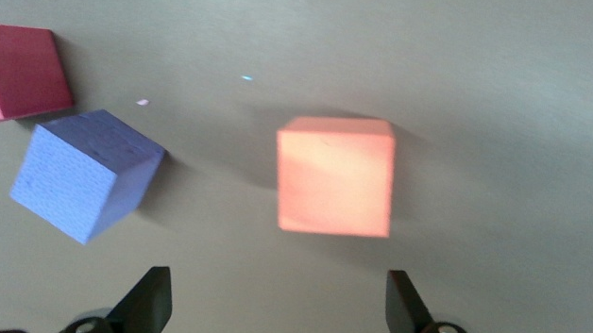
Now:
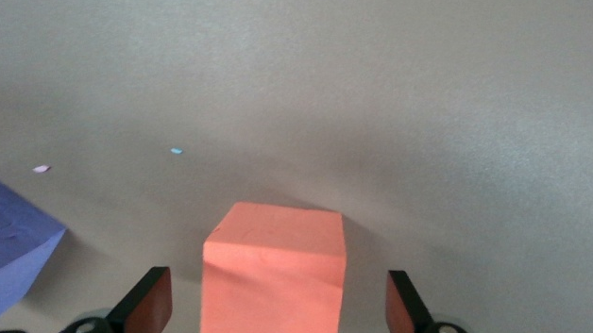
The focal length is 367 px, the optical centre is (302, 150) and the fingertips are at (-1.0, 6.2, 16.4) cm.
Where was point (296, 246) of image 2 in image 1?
[352, 131]
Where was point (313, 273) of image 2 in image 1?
[367, 151]
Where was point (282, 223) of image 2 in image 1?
[339, 123]
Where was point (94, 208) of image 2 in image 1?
[186, 130]
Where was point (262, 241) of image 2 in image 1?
[323, 130]
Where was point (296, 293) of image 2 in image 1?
[354, 169]
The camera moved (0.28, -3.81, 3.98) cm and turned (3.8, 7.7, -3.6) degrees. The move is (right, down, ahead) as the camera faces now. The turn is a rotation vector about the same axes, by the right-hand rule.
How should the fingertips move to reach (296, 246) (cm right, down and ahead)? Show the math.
In image 1: (352, 131)
Lens distortion: small
Without the rotation = (352, 131) rotated by (-3.8, -7.7, 3.6) degrees = (303, 157)
Disparity in y = 157 − 246 = -89 px
Pixels from centre = 157 − 150 = 7 px
Depth = (focal length × move down − pixels from centre × move ahead) / disparity = (367 × (-3.81) − 7 × 3.98) / (-89) = (-1398.27 − 27.86) / (-89) = -1426.13 / (-89) = 16.0 cm
Right of the camera = (x − centre x) × depth / focal length = (296 − 302) × 16.0 / 367 = -0.3 cm
Down from the camera = (y − centre y) × depth / focal length = (246 − 150) × 16.0 / 367 = 4.2 cm
Offset = (right, down, depth) − fingertips = (-0.3, 4.2, 16.0) − (-1.0, 6.2, 16.4) = (0.7, -2.0, -0.4) cm
Would closing now pinch that exact spot? no
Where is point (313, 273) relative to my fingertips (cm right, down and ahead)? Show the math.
In image 1: (367, 151)
Lens distortion: small
Without the rotation = (367, 151) rotated by (-3.8, -7.7, 3.6) degrees = (316, 178)
Disparity in y = 178 − 273 = -95 px
Pixels from centre = 178 − 150 = 28 px
Depth = (focal length × move down − pixels from centre × move ahead) / disparity = (367 × (-3.81) − 28 × 3.98) / (-95) = (-1398.27 − 111.44) / (-95) = -1509.71 / (-95) = 15.9 cm
Right of the camera = (x − centre x) × depth / focal length = (313 − 302) × 15.9 / 367 = 0.5 cm
Down from the camera = (y − centre y) × depth / focal length = (273 − 150) × 15.9 / 367 = 5.3 cm
Offset = (right, down, depth) − fingertips = (0.5, 5.3, 15.9) − (-1.0, 6.2, 16.4) = (1.5, -0.9, -0.5) cm
Would closing now pinch that exact spot? yes
